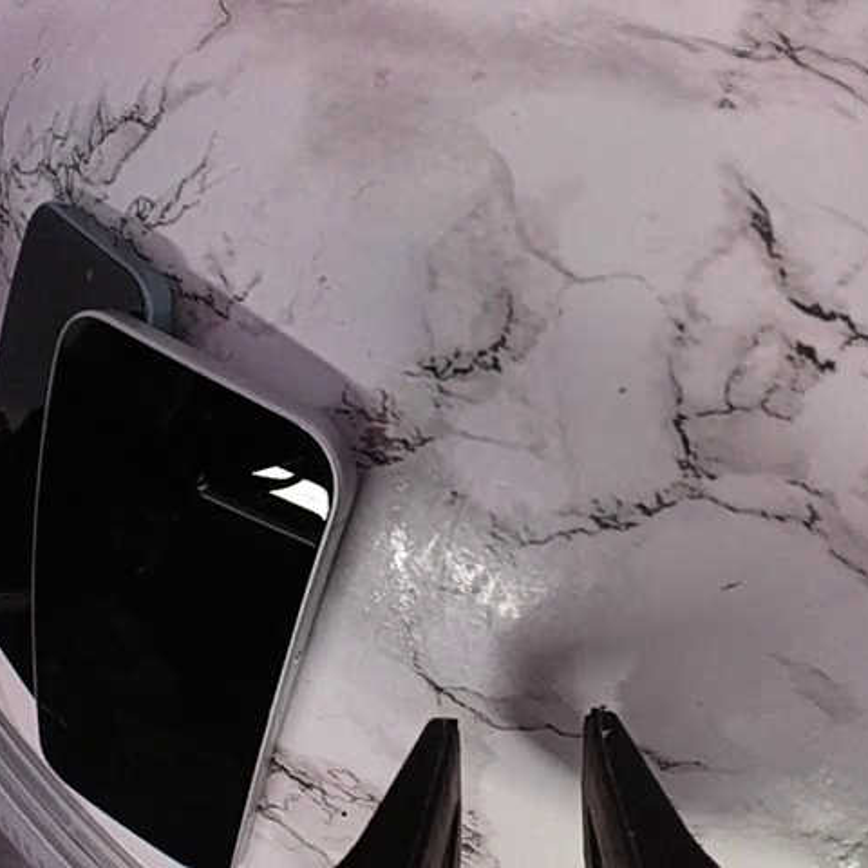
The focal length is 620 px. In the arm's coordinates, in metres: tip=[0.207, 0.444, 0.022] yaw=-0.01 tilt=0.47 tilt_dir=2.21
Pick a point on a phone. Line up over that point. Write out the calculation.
Phone: at (169, 597)
Where the gripper would land: (537, 716)
Offset right in the picture ≈ -0.073 m
Offset up in the picture ≈ 0.017 m
Picture right, in the arm's axes = (cos(yaw), sin(yaw)) = (cos(-0.01), sin(-0.01)) = (1.000, -0.010)
Picture up, in the arm's axes = (-sin(yaw), cos(yaw)) = (0.010, 1.000)
Move = offset right × picture right + offset up × picture up = -0.073 × (1.000, -0.010) + 0.017 × (0.010, 1.000) = (-0.073, 0.018) m
Target = tip + move = (0.207, 0.444) + (-0.073, 0.018) = (0.134, 0.462) m
Length of the move = √((-0.073)² + 0.018²) = 0.075 m
Lined up already (within 0.02 m)? 0.075 ≥ 0.02, so no
